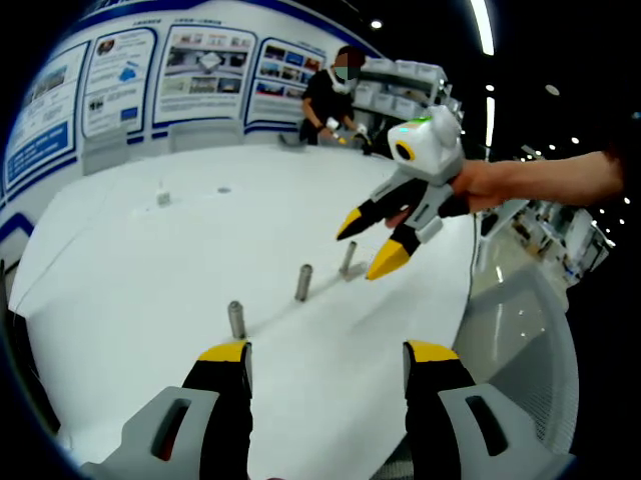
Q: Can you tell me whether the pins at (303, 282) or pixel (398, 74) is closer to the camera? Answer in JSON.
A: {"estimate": "pins at (303, 282)"}
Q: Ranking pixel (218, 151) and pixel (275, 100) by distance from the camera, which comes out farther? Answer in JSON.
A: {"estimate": "pixel (275, 100)"}
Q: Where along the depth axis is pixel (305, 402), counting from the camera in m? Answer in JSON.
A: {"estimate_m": 0.168}
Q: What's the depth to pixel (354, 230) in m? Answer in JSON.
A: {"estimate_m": 0.280}
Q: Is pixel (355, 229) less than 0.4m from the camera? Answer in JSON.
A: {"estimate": true}
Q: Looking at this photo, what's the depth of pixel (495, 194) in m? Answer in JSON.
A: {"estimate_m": 0.197}
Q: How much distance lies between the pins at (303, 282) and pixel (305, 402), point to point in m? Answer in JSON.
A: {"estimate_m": 0.143}
